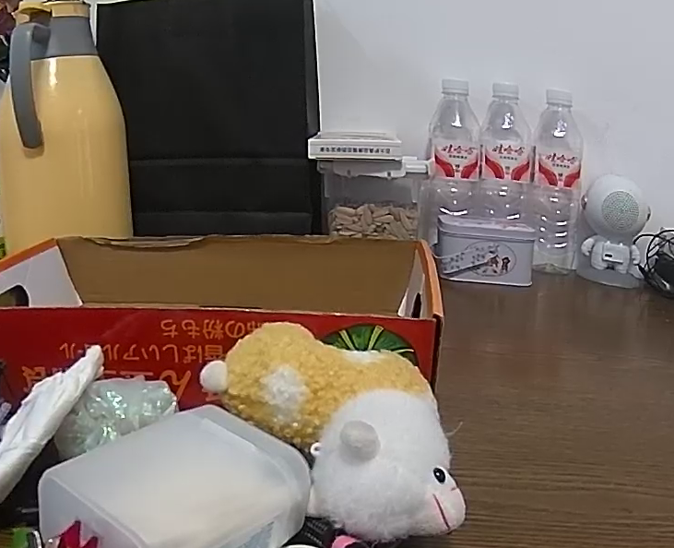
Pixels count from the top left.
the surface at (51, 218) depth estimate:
0.65 m
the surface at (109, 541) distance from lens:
0.19 m
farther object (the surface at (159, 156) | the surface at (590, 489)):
the surface at (159, 156)
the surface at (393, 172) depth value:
0.73 m
